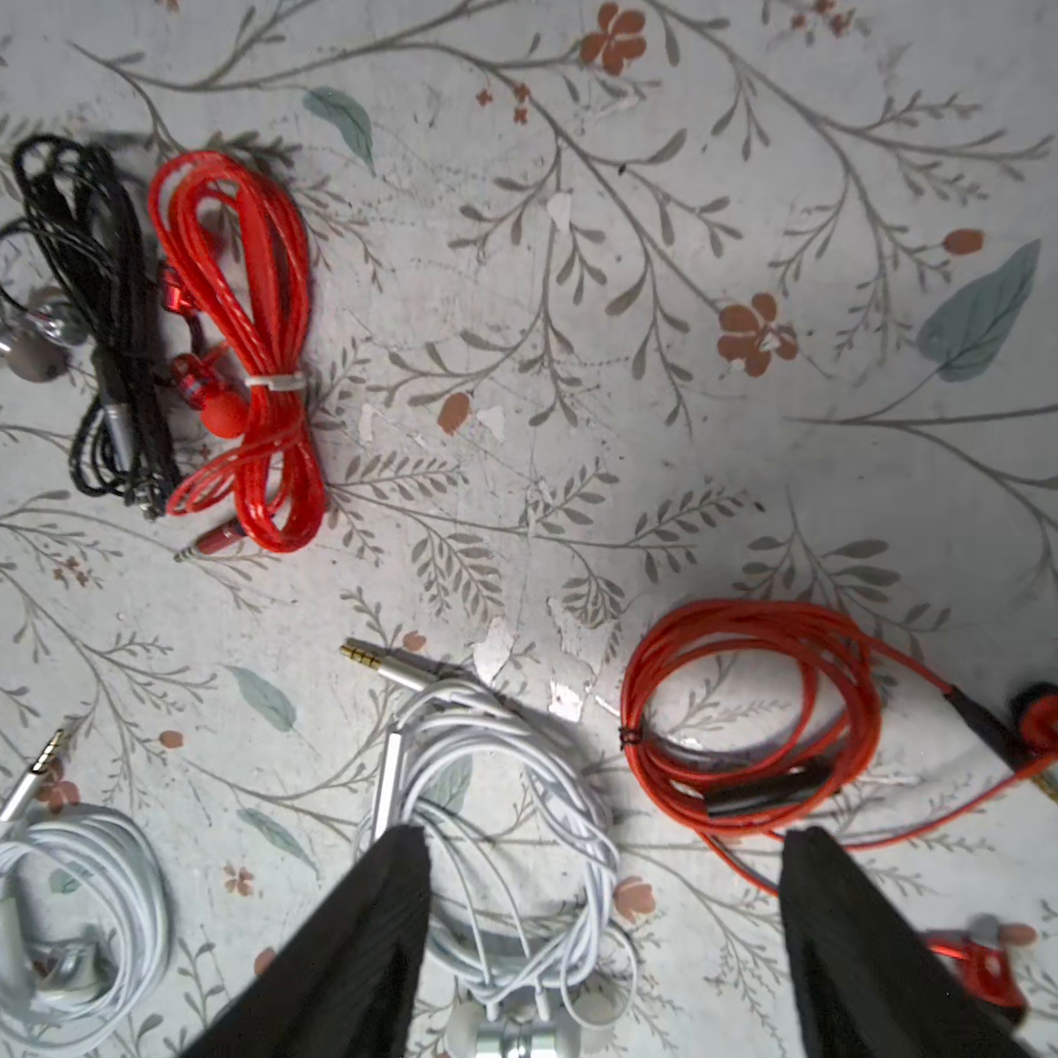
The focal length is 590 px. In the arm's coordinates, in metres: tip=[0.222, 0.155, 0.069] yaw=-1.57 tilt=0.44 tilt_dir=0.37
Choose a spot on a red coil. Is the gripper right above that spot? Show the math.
Red coil: pixel (752, 706)
Spot straight below the gripper: (651, 720)
Error right in the image ≈ 0.025 m
Error up in the image ≈ 0.002 m
Image right, in the arm's axes = (cos(yaw), sin(yaw)) = (cos(-1.57), sin(-1.57)) = (0.001, -1.000)
Image up, in the arm's axes = (-sin(yaw), cos(yaw)) = (1.000, 0.001)
Move = error right × image right + error up × image up = 0.025 × (0.001, -1.000) + 0.002 × (1.000, 0.001) = (0.002, -0.025) m
Target = tip + move = (0.222, 0.155) + (0.002, -0.025) = (0.224, 0.130) m
Distance to move = √(0.002² + (-0.025)²) = 0.025 m
Lined up (within 0.02 m)? 0.025 ≥ 0.02, so no
